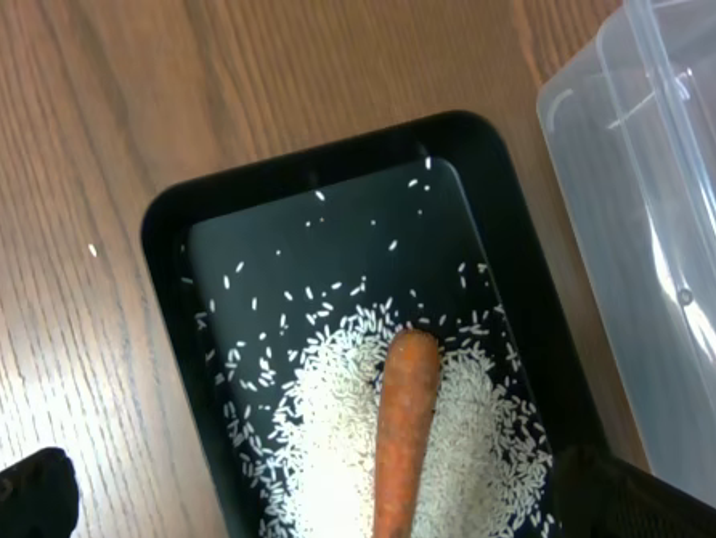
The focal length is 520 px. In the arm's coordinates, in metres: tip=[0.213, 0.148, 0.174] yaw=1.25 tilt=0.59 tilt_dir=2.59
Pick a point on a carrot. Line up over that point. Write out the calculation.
Carrot: pixel (413, 354)
Spot straight below the gripper: (258, 393)
Error right in the image: about 0.075 m
Error up in the image: about 0.021 m
Image right, in the arm's axes = (cos(yaw), sin(yaw)) = (cos(1.25), sin(1.25)) = (0.315, 0.949)
Image up, in the arm's axes = (-sin(yaw), cos(yaw)) = (-0.949, 0.315)
Move = error right * image right + error up * image up = 0.075 * (0.315, 0.949) + 0.021 * (-0.949, 0.315) = (0.004, 0.078) m
Target = tip + move = (0.213, 0.148) + (0.004, 0.078) = (0.217, 0.226) m
Distance to move = sqrt(0.004^2 + 0.078^2) = 0.078 m
Lined up before moving (within 0.02 m)? 0.078 >= 0.02, so no
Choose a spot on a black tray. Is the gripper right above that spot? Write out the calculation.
Black tray: pixel (456, 214)
Spot straight below the gripper: (258, 393)
Error right in the image: about 0.110 m
Error up in the image: about 0.100 m
Image right, in the arm's axes = (cos(yaw), sin(yaw)) = (cos(1.25), sin(1.25)) = (0.315, 0.949)
Image up, in the arm's axes = (-sin(yaw), cos(yaw)) = (-0.949, 0.315)
Move = error right * image right + error up * image up = 0.110 * (0.315, 0.949) + 0.100 * (-0.949, 0.315) = (-0.060, 0.136) m
Target = tip + move = (0.213, 0.148) + (-0.060, 0.136) = (0.153, 0.284) m
Distance to move = sqrt((-0.060)^2 + 0.136^2) = 0.149 m
Lined up (within 0.02 m)? 0.149 >= 0.02, so no
